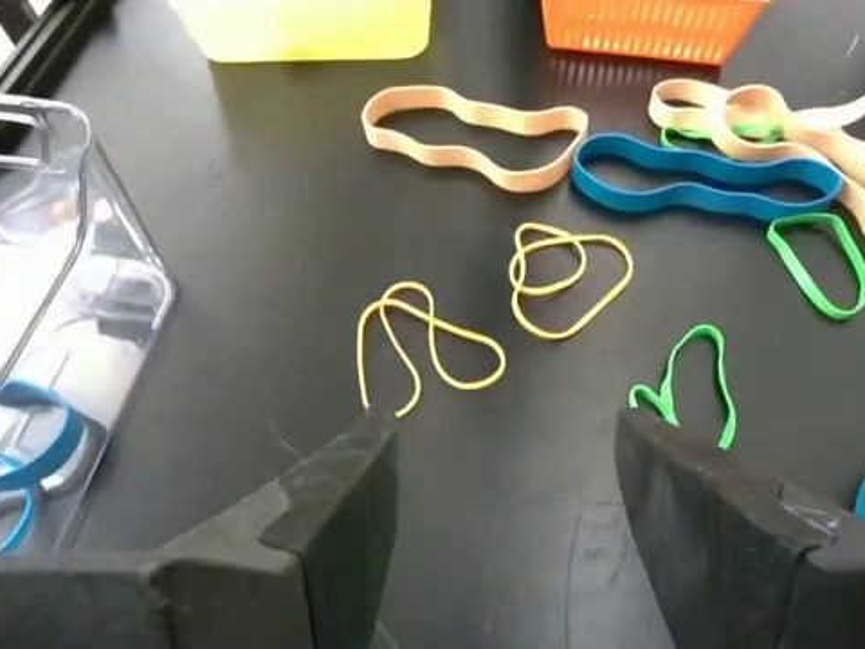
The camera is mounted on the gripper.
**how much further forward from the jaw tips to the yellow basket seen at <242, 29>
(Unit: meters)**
0.362 m

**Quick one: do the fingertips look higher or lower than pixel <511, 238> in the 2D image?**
lower

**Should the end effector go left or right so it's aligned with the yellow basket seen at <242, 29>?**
left

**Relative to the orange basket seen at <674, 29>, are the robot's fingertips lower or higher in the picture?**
lower

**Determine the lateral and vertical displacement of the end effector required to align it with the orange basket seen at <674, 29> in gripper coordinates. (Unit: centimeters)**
right: 13.6 cm and up: 11.3 cm

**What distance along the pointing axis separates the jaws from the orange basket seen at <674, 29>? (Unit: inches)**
13.5 in

